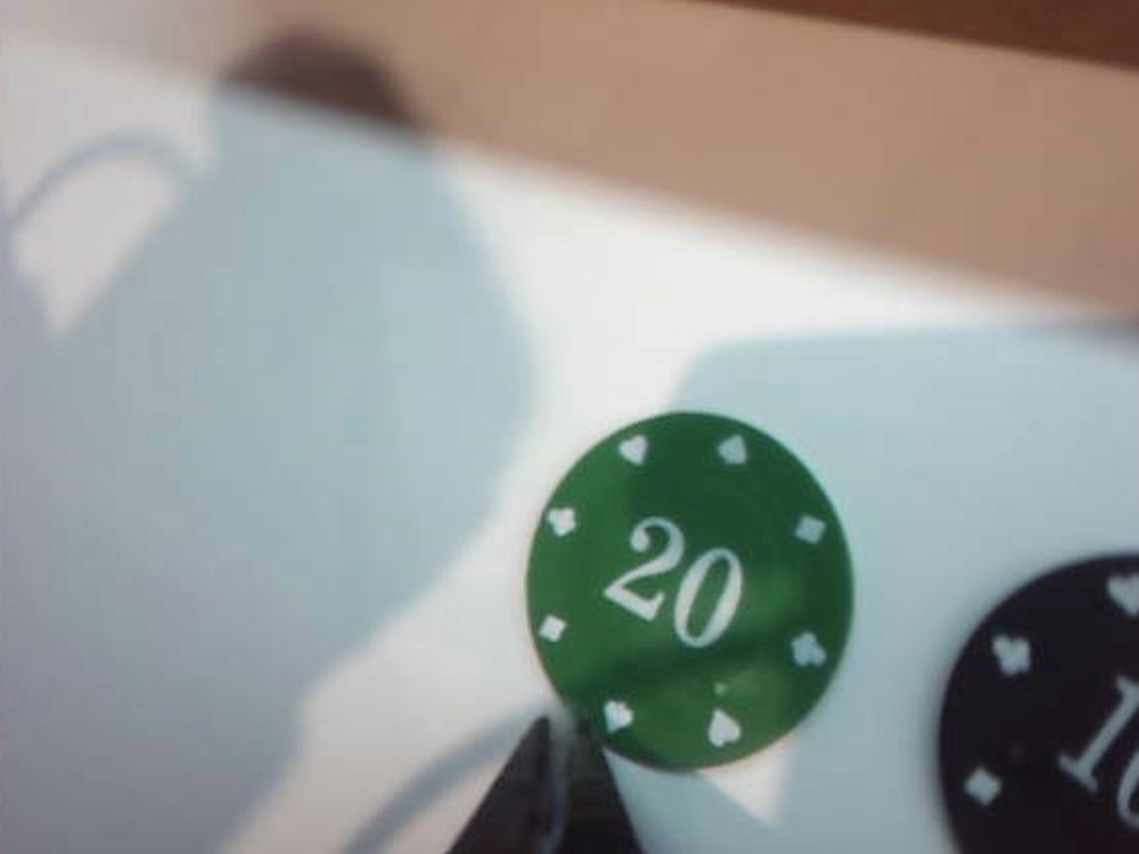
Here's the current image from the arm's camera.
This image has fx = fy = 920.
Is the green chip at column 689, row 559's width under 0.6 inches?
No.
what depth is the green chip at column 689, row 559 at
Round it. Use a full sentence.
Seen from the camera, the green chip at column 689, row 559 lies at a depth of 10 centimeters.
